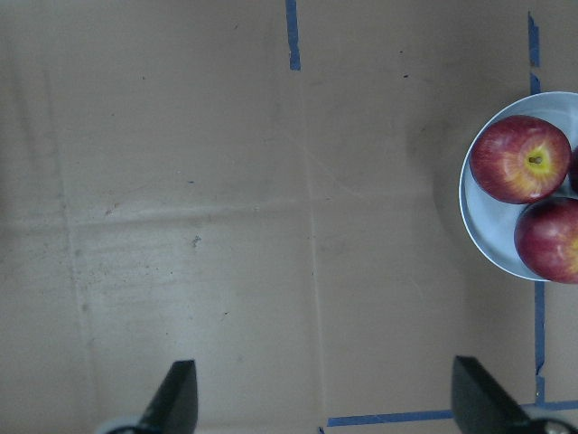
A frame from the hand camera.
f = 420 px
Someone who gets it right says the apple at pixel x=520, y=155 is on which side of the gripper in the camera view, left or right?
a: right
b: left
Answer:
a
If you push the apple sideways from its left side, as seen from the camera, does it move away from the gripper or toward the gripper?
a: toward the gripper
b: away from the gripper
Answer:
b
